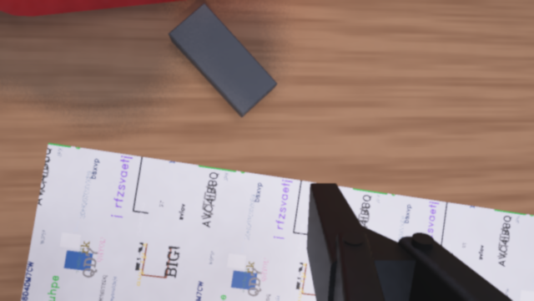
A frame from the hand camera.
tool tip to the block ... 10.8 cm
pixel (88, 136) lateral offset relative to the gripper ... Left 5.9 cm
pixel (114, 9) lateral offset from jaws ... Left 4.6 cm
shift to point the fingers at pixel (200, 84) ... Right 0.0 cm, up 2.0 cm
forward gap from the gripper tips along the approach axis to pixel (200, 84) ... 11.0 cm
